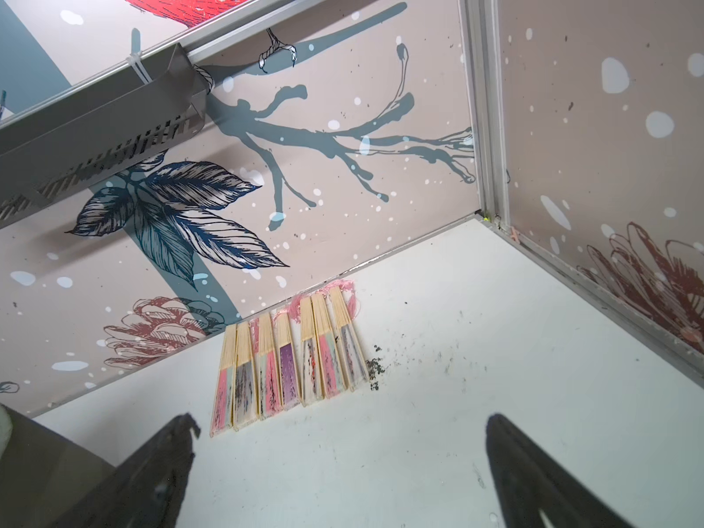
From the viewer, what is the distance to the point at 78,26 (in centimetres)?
36.9

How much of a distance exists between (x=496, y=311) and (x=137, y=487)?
1.419ft

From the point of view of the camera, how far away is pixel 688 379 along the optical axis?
11.80 inches

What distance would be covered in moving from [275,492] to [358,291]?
0.301 metres

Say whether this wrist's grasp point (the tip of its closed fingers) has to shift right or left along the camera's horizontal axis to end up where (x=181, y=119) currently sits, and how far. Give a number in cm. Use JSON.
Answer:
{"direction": "left", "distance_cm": 18.4}

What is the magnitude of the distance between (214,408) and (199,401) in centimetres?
4.9

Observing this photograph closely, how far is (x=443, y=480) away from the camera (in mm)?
298

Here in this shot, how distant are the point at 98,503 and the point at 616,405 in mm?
401

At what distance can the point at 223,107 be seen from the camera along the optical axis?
17.70 inches

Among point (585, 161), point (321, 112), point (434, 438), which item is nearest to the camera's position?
point (434, 438)

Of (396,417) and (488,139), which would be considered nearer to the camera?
(396,417)

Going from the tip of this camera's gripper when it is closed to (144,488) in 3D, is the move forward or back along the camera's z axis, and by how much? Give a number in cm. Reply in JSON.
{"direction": "back", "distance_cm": 2.5}

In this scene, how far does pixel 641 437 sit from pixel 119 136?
574 millimetres

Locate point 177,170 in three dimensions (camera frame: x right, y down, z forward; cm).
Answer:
(-29.0, -14.4, 47.6)

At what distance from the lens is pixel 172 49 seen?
366 mm

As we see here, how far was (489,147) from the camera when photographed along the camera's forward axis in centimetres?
54.5

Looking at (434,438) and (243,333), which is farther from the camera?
(243,333)

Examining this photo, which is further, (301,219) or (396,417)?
(301,219)

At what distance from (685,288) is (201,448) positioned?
0.608m

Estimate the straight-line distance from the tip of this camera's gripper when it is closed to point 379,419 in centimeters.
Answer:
29.5

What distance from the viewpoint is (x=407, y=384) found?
381 millimetres

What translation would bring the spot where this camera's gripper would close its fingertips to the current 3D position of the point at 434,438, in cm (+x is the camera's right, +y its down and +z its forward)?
(9.2, 12.6, 23.2)

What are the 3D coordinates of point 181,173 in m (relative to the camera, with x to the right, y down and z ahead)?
(-0.285, -0.141, 0.479)

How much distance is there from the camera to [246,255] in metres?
0.573

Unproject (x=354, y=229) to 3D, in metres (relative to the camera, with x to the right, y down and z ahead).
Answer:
(0.004, -0.065, 0.595)

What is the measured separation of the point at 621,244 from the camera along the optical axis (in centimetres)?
38.5

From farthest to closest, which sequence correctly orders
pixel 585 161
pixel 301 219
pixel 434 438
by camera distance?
1. pixel 301 219
2. pixel 585 161
3. pixel 434 438
